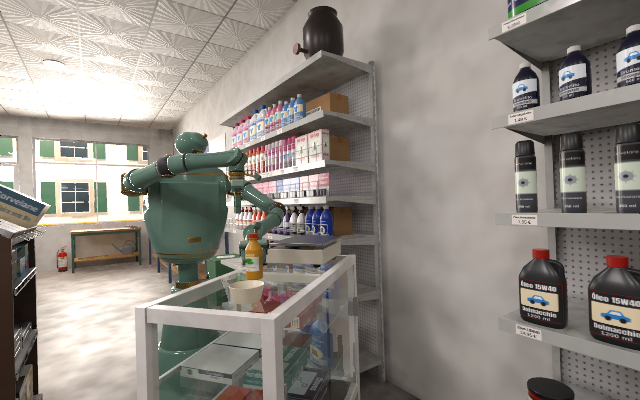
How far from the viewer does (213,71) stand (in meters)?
4.560

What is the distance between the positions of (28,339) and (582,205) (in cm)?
263.9

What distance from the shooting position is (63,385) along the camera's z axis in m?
2.276

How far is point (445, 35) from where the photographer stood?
1796 mm

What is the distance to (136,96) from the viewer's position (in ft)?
18.058

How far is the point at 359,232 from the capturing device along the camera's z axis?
2.364 metres

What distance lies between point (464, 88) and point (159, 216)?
5.426ft

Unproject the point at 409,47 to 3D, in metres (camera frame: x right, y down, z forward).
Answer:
(0.547, -0.932, 1.998)

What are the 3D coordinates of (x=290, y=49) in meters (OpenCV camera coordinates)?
(-0.286, -1.459, 3.170)

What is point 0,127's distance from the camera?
246.05 inches

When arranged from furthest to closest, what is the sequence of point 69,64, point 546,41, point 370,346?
point 69,64, point 370,346, point 546,41

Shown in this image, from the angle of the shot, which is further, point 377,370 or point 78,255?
point 78,255

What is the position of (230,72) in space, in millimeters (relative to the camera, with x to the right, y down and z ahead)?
(-1237, -1762, 4520)

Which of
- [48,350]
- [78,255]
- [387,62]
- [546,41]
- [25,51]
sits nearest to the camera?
[546,41]

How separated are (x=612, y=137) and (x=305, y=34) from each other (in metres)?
1.707

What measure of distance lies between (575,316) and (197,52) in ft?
14.226

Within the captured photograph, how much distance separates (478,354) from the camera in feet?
5.514

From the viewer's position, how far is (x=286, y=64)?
324.1 centimetres

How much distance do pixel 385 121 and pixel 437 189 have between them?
606 millimetres

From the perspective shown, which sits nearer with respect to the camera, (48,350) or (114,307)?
(48,350)

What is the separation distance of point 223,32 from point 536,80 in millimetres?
3360

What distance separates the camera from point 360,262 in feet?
7.751

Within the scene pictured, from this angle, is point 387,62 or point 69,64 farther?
point 69,64
